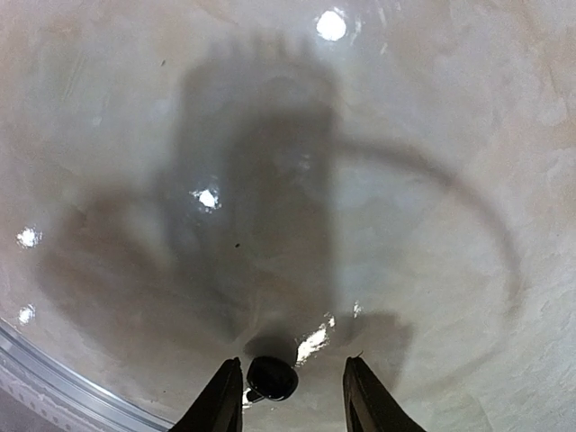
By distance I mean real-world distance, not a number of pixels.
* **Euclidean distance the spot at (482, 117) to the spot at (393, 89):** 1.0 in
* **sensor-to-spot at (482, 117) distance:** 2.6 in
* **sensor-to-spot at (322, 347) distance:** 4.0 in
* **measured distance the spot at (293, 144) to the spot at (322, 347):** 2.8 in
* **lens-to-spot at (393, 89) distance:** 2.6 in
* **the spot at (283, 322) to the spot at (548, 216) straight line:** 3.8 in
